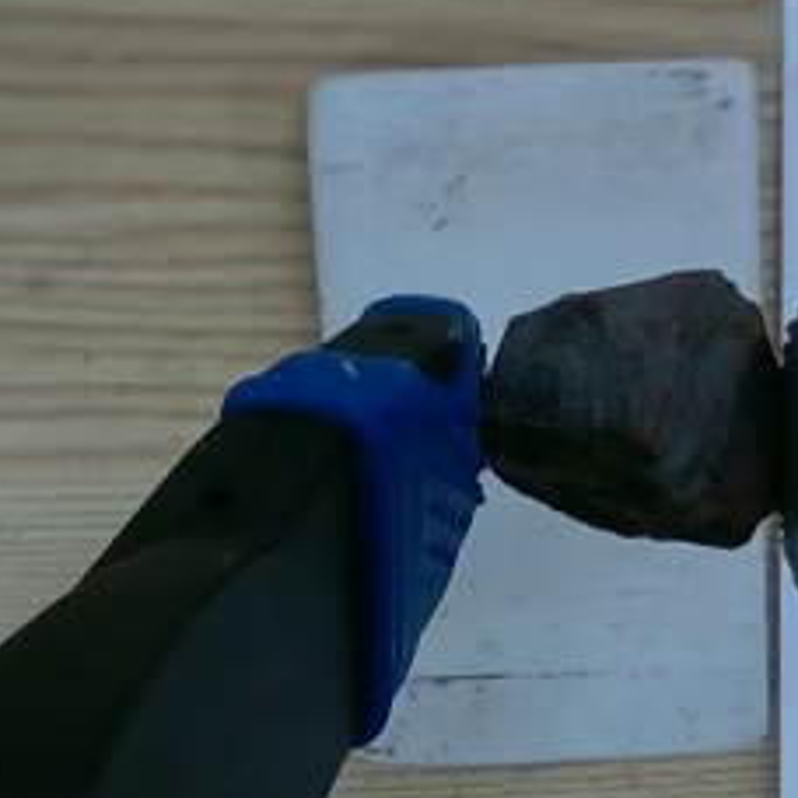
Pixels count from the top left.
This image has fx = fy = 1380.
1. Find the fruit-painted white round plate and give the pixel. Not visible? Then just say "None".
None
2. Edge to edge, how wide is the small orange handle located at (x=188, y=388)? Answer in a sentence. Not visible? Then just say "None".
None
